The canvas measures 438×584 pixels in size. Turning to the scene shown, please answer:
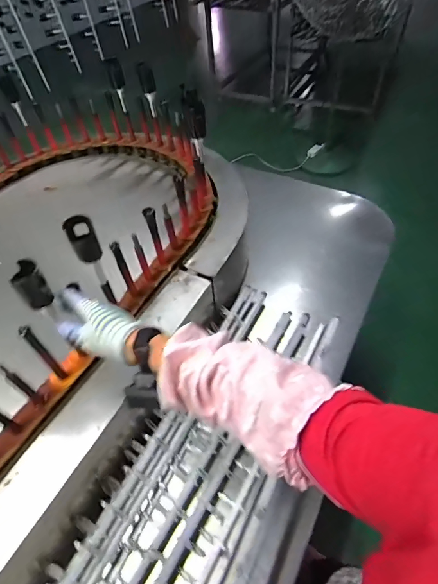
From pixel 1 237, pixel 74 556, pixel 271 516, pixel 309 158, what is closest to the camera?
pixel 74 556

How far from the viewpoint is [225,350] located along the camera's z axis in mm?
410

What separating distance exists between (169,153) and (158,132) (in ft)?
0.214

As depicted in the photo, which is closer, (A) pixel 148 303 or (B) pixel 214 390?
(B) pixel 214 390

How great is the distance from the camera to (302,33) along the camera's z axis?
2381mm

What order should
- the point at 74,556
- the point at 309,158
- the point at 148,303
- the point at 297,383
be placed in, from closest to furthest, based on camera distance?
the point at 297,383 < the point at 74,556 < the point at 148,303 < the point at 309,158

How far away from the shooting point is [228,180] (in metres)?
0.986

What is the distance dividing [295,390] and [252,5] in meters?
2.711

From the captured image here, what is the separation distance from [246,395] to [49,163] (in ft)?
3.647

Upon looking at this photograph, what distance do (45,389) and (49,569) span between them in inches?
10.72

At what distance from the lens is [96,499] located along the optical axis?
24.64 inches

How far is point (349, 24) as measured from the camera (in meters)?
2.154

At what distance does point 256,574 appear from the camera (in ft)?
1.996

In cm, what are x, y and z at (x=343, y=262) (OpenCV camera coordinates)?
(36.4, -8.6, 105.5)

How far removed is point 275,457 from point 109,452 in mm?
446

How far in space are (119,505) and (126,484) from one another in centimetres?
3.3

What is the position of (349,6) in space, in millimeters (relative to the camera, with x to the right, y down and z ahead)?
(763, -1671, 2102)

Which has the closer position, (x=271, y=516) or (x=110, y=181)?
(x=271, y=516)

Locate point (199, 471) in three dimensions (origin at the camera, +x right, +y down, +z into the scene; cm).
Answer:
(-3.6, 33.2, 66.7)

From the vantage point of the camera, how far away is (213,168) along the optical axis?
1.001 metres

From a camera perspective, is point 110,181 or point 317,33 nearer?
point 110,181

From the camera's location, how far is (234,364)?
394mm

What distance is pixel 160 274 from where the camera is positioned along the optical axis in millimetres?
783
